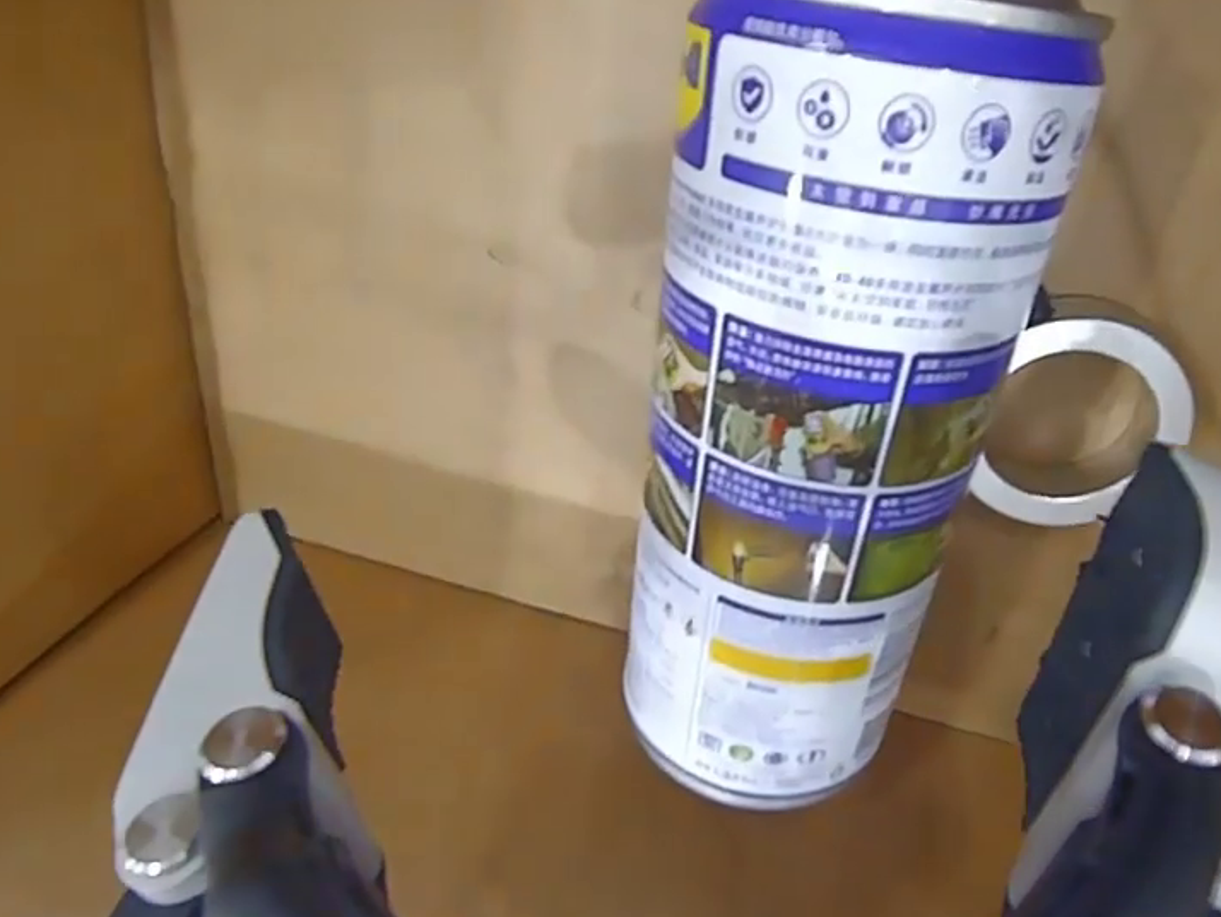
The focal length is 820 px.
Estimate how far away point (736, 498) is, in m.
0.135
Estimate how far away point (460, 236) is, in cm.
19.8
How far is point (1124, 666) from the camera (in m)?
0.082
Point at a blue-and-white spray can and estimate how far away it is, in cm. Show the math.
Position in the image: (785, 404)
Endpoints: (671, 178), (1042, 280)
Size in the image = sqrt((1042 - 671)**2 + (280 - 178)**2) = 385 px
True size ~ 5.9 cm
Distance from the camera = focal length * true size / size in the image = 820 * 5.9 / 385 = 12.6 cm
